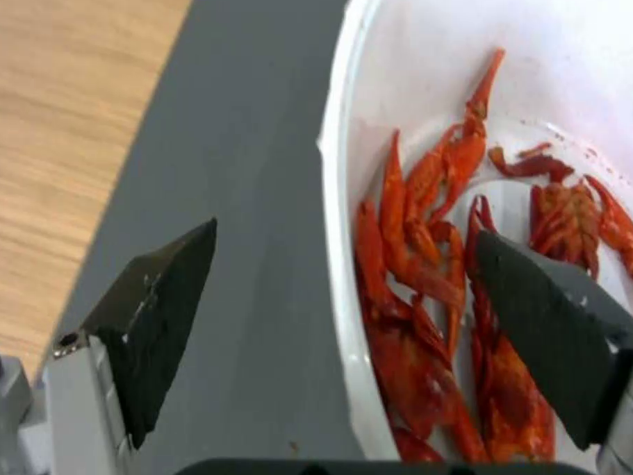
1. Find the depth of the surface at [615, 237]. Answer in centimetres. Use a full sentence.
The surface at [615, 237] is at a depth of 17.8 cm.
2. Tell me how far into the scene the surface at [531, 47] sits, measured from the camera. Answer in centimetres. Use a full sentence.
From the viewpoint of this photo, the surface at [531, 47] is 17.9 cm away.
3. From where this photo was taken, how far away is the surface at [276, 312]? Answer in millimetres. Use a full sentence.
The distance from the camera to the surface at [276, 312] is 175 mm.
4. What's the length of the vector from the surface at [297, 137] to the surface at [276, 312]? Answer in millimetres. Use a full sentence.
A string stretched from the surface at [297, 137] to the surface at [276, 312] would measure 83 mm.
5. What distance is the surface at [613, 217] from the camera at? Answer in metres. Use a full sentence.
The camera is separated from the surface at [613, 217] by 0.179 m.
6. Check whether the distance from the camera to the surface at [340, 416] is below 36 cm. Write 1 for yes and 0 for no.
1
